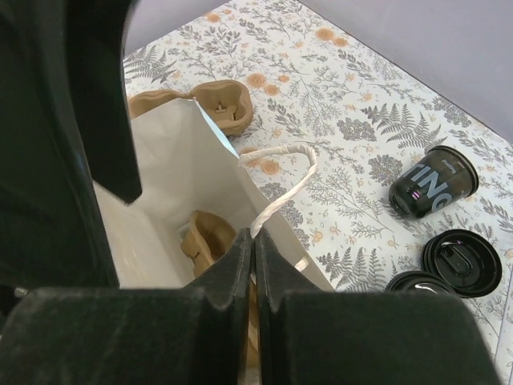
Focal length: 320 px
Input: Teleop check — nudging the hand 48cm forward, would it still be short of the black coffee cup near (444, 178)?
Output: no
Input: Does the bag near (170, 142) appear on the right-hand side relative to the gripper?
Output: no
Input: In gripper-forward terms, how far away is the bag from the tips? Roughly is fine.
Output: Approx. 17cm.
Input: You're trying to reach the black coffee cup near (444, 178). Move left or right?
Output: Right.
